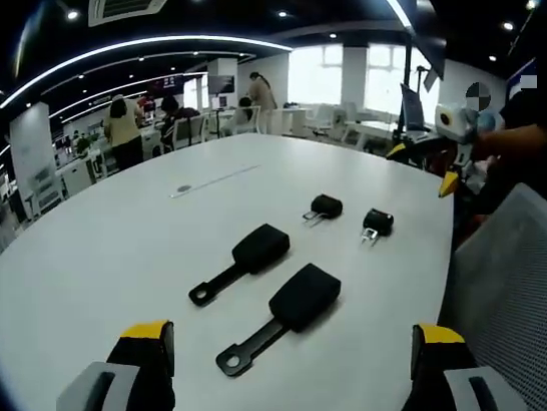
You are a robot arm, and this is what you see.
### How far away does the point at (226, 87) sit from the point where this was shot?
Somewhere near 482.5 centimeters.

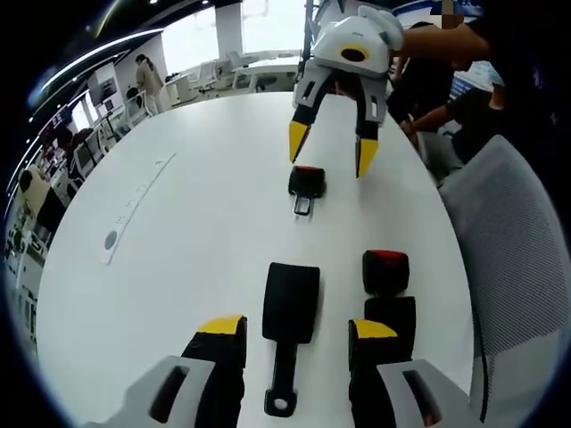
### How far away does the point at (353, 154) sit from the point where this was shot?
Somewhere near 33.3 centimeters.

